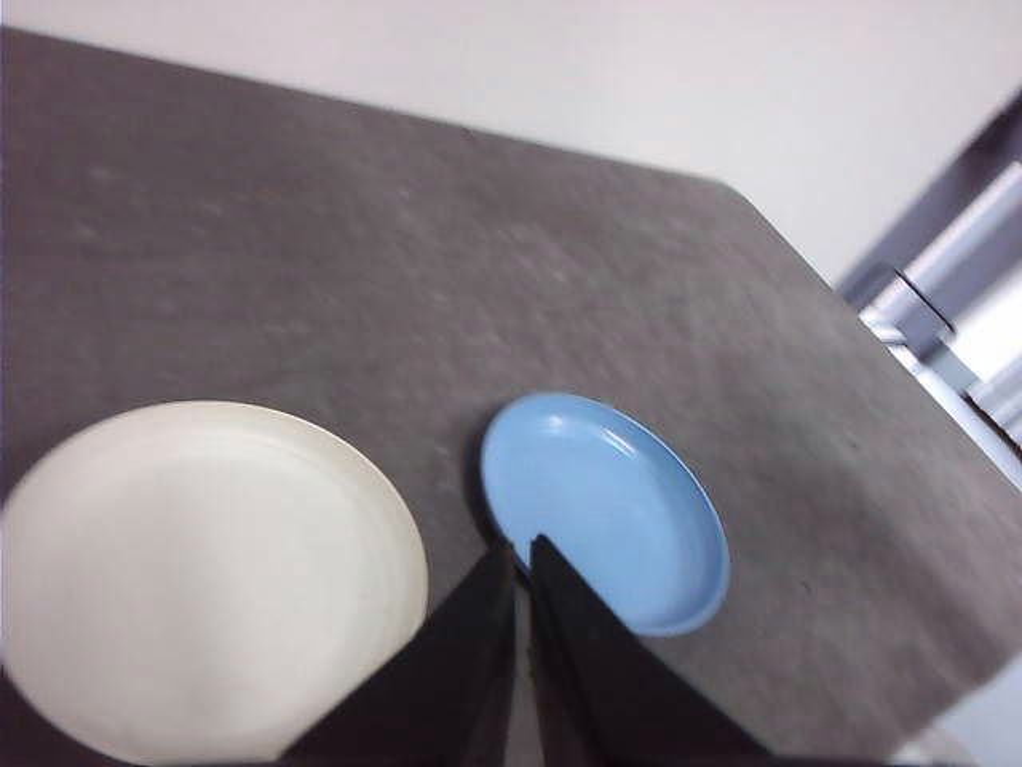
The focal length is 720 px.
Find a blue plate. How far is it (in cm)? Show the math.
Position in the image: (580, 475)
Edge pixels: (486, 437), (727, 581)
Size in pixels = √((727 - 486)² + (581 - 437)²) = 281 px
Real size ≈ 19.9 cm
Distance = focal length × real size / size in pixels = 720 × 19.9 / 281 = 51.0 cm
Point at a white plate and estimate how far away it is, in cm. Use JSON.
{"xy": [214, 566], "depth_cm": 38.2}
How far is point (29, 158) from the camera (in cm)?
52.1
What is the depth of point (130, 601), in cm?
35.1
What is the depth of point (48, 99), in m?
0.57
